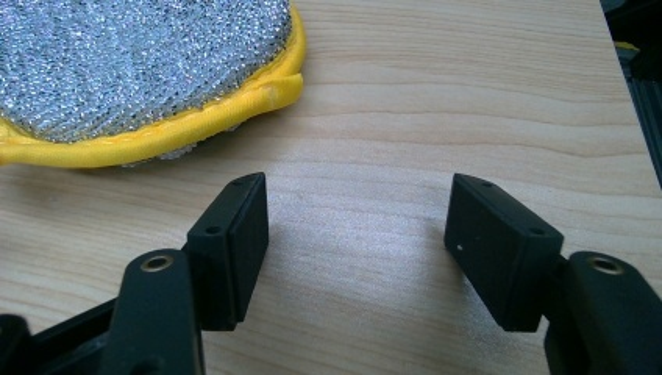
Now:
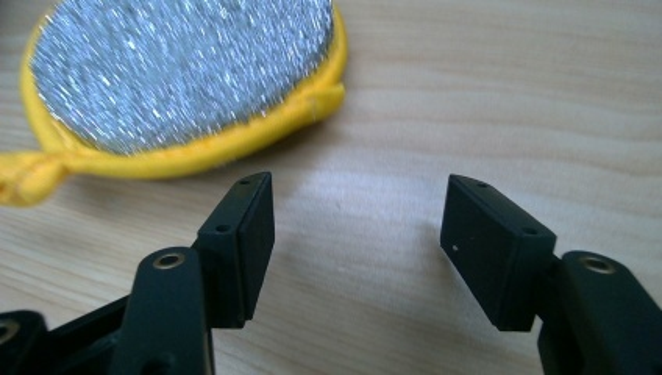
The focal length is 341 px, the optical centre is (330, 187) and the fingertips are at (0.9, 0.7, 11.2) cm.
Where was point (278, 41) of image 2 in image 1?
[234, 31]
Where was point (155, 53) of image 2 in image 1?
[103, 42]
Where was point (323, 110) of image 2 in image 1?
[281, 97]
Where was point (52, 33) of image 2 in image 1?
out of view
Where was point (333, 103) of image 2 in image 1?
[291, 92]
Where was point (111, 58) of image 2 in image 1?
[55, 46]
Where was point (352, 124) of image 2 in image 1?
[311, 117]
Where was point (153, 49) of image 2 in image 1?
[102, 37]
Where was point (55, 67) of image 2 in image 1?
out of view
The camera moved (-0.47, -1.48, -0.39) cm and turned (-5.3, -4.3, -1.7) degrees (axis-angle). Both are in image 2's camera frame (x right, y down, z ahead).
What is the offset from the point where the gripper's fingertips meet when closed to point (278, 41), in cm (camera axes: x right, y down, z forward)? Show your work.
Same point in image 1: (234, 31)
Lens distortion: small
Without the rotation = (234, 31) rotated by (5.3, 4.3, 1.7) degrees = (262, -8)
Disparity in y = -8 − 41 = -49 px
Pixels from centre = -8 − 187 = -195 px
Depth = (focal length × move down − pixels from centre × move ahead) ÷ disparity = (341 × (-1.48) − (-195) × (-0.39)) ÷ (-49) = (-504.68 − 76.05) ÷ (-49) = -580.73 ÷ (-49) = 11.9 cm
Right of the camera = (x − centre x) × depth ÷ focal length = (278 − 330) × 11.9 ÷ 341 = -1.8 cm
Down from the camera = (y − centre y) × depth ÷ focal length = (41 − 187) × 11.9 ÷ 341 = -5.1 cm
From the fingertips = (right, down, depth) − fingertips = (-1.8, -5.1, 11.9) − (0.9, 0.7, 11.2) = (-2.7, -5.8, 0.7) cm
Between the fingers? no
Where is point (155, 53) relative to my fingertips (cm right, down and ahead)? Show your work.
Same point in image 1: (103, 42)
Lens distortion: small
Without the rotation = (103, 42) rotated by (5.3, 4.3, 1.7) degrees = (134, 4)
Disparity in y = 4 − 53 = -49 px
Pixels from centre = 4 − 187 = -183 px
Depth = (focal length × move down − pixels from centre × move ahead) ÷ disparity = (341 × (-1.48) − (-183) × (-0.39)) ÷ (-49) = (-504.68 − 71.37) ÷ (-49) = -576.05 ÷ (-49) = 11.8 cm
Right of the camera = (x − centre x) × depth ÷ focal length = (155 − 330) × 11.8 ÷ 341 = -6.1 cm
Down from the camera = (y − centre y) × depth ÷ focal length = (53 − 187) × 11.8 ÷ 341 = -4.6 cm
From the fingertips = (right, down, depth) − fingertips = (-6.1, -4.6, 11.8) − (0.9, 0.7, 11.2) = (-7.0, -5.3, 0.6) cm
Between the fingers? no
